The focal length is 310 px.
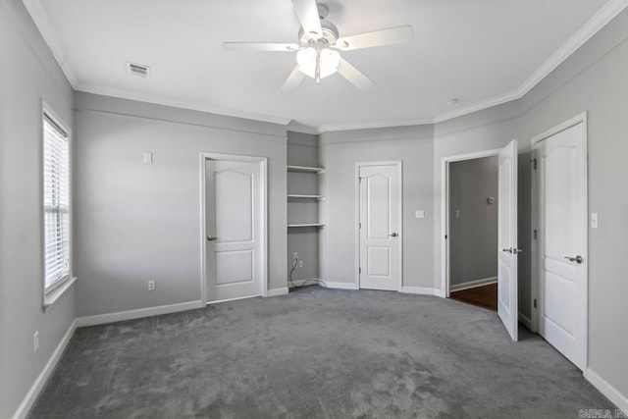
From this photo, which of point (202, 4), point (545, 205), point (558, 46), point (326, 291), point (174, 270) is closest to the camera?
point (202, 4)

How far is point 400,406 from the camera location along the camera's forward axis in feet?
6.64

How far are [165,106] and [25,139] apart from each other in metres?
1.93

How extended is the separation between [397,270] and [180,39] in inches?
159

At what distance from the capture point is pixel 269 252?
180 inches

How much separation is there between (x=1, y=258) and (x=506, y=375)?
11.2 feet

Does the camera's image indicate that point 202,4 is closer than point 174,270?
Yes

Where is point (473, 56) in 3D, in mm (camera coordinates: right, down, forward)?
(1399, -1343, 2732)

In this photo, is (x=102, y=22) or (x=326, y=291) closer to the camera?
(x=102, y=22)

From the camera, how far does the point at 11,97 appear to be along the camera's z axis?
1848 mm

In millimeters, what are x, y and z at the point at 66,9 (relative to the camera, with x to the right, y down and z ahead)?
(-1684, -1361, 2117)

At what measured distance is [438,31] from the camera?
2.35 m

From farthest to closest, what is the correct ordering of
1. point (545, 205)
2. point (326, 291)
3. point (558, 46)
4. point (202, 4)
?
point (326, 291)
point (545, 205)
point (558, 46)
point (202, 4)

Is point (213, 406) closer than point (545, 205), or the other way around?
point (213, 406)

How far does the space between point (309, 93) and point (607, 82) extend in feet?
8.54

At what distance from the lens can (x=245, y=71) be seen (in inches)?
119

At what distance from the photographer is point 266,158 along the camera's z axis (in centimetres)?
455

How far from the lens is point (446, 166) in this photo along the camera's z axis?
4.50 metres

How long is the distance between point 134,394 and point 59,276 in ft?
4.92

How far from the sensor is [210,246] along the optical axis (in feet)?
13.8

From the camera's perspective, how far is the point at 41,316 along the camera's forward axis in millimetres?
2316

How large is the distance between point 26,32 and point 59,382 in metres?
2.48

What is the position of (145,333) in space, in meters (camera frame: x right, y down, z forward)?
(-1.74, 1.28, 3.21)
